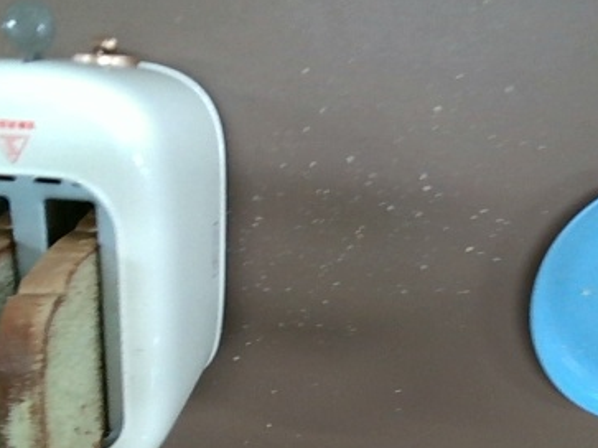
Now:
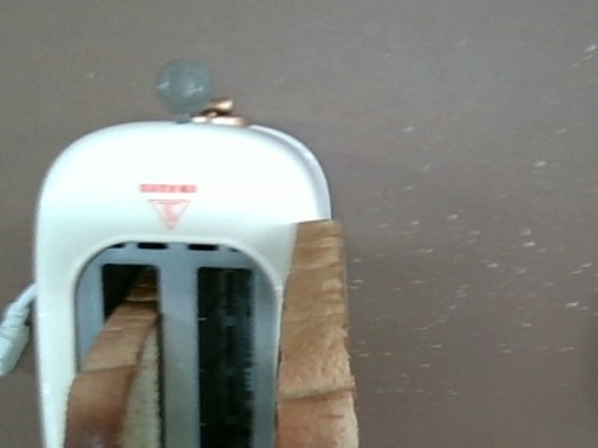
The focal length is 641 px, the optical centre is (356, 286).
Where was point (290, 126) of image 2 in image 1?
[188, 65]
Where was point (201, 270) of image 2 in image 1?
[48, 202]
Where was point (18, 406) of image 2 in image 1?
out of view
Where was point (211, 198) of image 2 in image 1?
[50, 134]
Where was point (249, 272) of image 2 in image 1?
[93, 205]
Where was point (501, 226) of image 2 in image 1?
[398, 170]
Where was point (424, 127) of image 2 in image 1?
[321, 69]
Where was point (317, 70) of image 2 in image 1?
[214, 9]
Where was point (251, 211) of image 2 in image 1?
[87, 148]
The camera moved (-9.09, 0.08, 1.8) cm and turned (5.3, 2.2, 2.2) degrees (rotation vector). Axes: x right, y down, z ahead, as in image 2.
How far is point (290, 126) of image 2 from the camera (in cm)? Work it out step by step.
In image 1: (188, 65)
Lens distortion: small
With the camera's turn undone = (188, 65) rotated by (-5.3, -2.2, -2.2) degrees = (159, 134)
Parallax in x = 159 - 290 = -131 px
Pixels from centre = 159 - 356 = -197 px
Depth = (focal length × move right - pixels from centre × move ahead) / parallax = (641 × (-9.09) - (-197) × 1.8) / (-131) = (-5826.69 - (-354.6)) / (-131) = -5472.09 / (-131) = 41.8 cm
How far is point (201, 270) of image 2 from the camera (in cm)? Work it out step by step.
In image 1: (48, 202)
Lens distortion: small
With the camera's turn undone = (48, 202) rotated by (-5.3, -2.2, -2.2) degrees = (18, 273)
Parallax in x = 18 - 201 = -183 px
Pixels from centre = 18 - 356 = -338 px
Depth = (focal length × move right - pixels from centre × move ahead) / parallax = (641 × (-9.09) - (-338) × 1.8) / (-183) = (-5826.69 - (-608.4)) / (-183) = -5218.29 / (-183) = 28.5 cm
